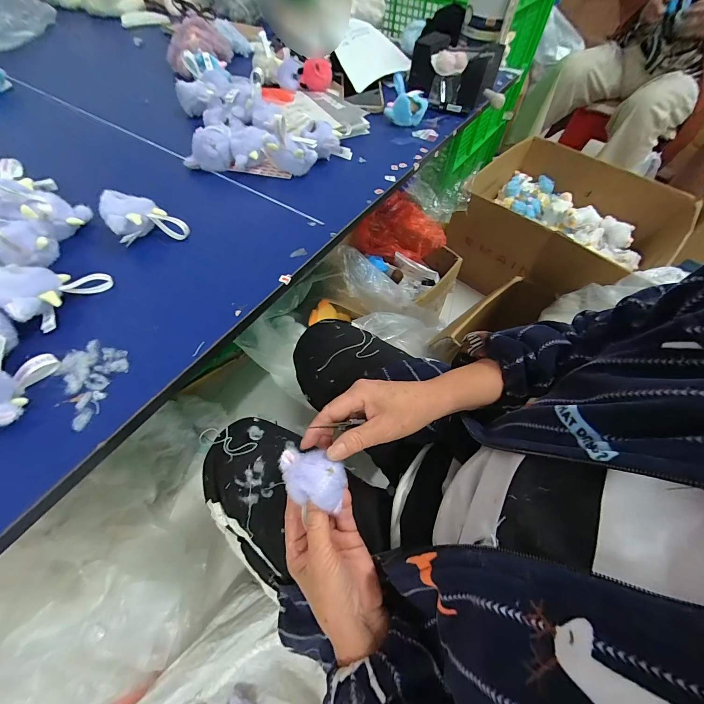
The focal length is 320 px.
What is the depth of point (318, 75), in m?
0.599
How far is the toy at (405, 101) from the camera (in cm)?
57.5
